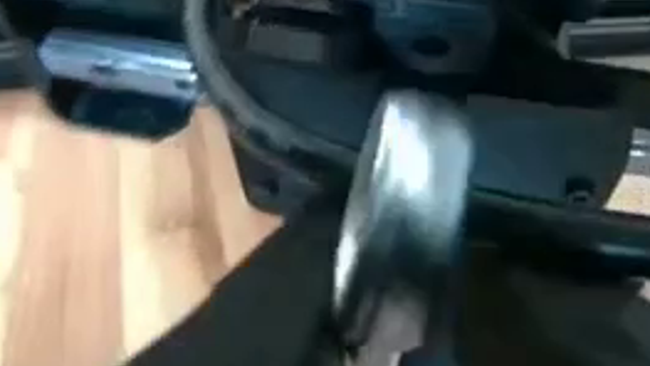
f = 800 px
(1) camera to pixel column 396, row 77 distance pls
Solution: Approximately 150mm
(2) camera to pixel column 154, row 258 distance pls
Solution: Approximately 353mm
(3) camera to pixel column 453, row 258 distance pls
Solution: Approximately 82mm
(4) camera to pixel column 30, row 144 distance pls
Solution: Approximately 417mm
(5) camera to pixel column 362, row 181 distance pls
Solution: Approximately 82mm
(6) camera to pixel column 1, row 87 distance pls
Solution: Approximately 458mm
